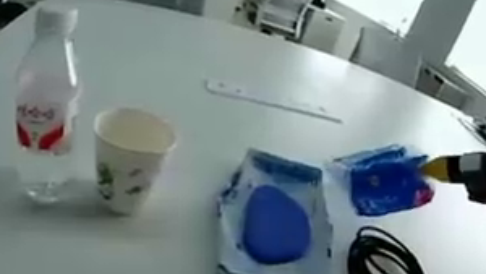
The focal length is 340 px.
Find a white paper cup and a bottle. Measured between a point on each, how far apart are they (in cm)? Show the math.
White paper cup: at (135, 138), depth ≈ 30.3 cm
Bottle: at (47, 77), depth ≈ 21.2 cm
Difference across the image ≈ 5.7 cm
Depth difference = 30.3 - 21.2 = 9.1 cm
Total distance = √(difference across the image² + depth difference²) = √(5.7² + 9.1²) = 10.7 cm
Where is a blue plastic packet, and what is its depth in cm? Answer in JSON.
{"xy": [383, 179], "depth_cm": 39.8}
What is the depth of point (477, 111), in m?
2.196
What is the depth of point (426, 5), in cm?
262.0
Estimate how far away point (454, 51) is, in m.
2.429
